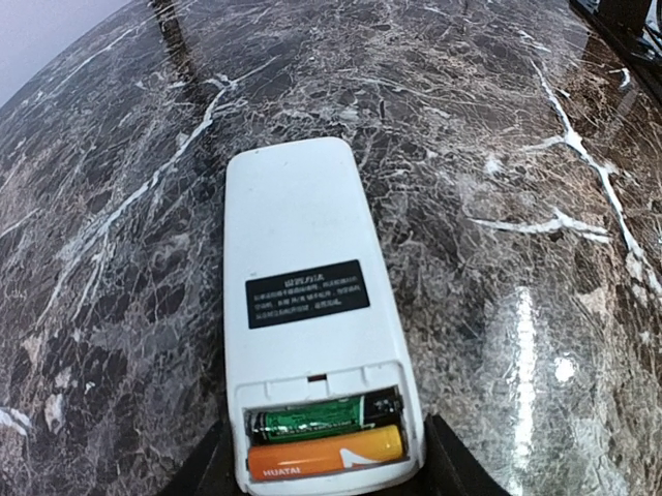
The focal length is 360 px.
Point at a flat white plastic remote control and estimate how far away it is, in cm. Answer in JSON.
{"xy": [305, 238], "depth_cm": 11.8}
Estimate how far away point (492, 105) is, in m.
0.182
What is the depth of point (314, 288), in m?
0.107
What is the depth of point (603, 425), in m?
0.086
